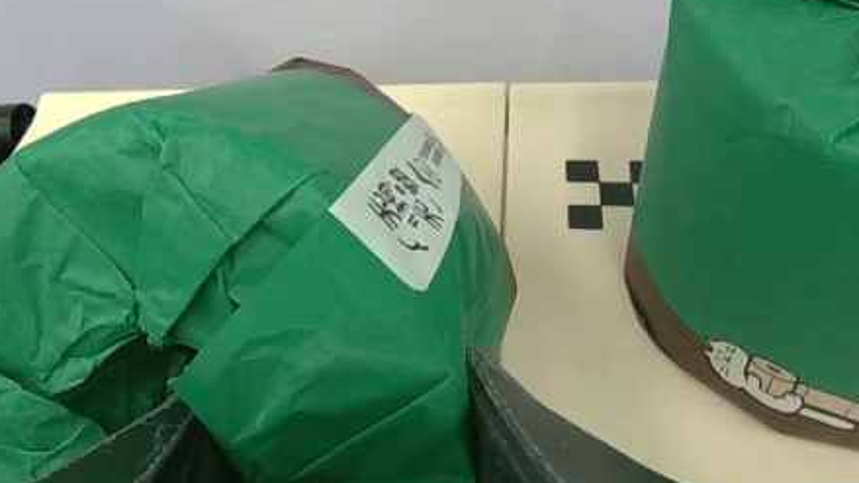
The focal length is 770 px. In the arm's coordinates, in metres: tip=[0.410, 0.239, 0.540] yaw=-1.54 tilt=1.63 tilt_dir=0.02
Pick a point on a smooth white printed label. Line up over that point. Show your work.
Smooth white printed label: pixel (402, 202)
Where the gripper would land: (352, 360)
Error right in the picture ~ 0.014 m
Error up in the picture ~ 0.011 m
Picture right, in the arm's axes = (cos(yaw), sin(yaw)) = (cos(-1.54), sin(-1.54)) = (0.031, -1.000)
Picture up, in the arm's axes = (-sin(yaw), cos(yaw)) = (1.000, 0.031)
Move = error right * picture right + error up * picture up = 0.014 * (0.031, -1.000) + 0.011 * (1.000, 0.031) = (0.011, -0.014) m
Goal = tip + move = (0.410, 0.239) + (0.011, -0.014) = (0.421, 0.225) m
Length of the move = sqrt(0.011**2 + (-0.014)**2) = 0.018 m
Lined up before the move (within 0.02 m)? 0.018 < 0.02, so yes
